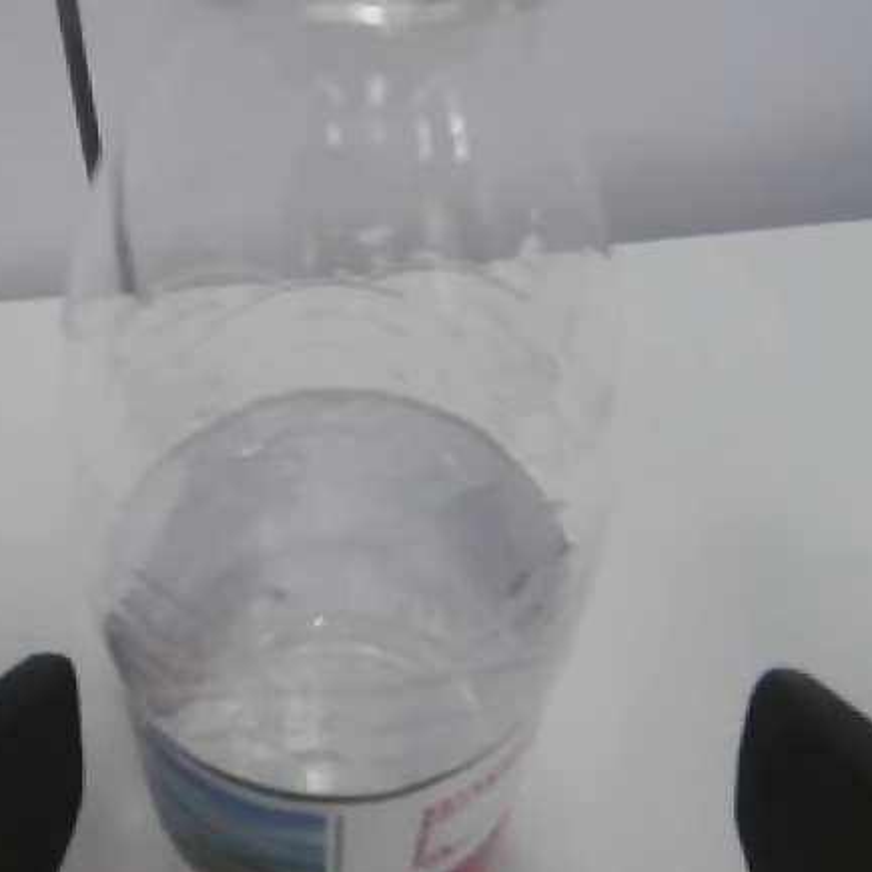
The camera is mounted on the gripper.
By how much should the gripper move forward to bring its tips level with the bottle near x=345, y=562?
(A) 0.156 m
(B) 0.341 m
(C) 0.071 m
(A) 0.156 m
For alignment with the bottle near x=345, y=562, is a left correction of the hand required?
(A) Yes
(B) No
(A) Yes
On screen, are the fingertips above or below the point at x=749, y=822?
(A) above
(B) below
(A) above
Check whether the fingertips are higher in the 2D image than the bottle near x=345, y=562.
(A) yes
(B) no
(B) no
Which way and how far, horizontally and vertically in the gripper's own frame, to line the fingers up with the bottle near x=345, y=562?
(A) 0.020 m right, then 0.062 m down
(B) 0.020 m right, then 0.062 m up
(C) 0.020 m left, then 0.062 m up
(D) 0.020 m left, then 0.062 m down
(D) 0.020 m left, then 0.062 m down
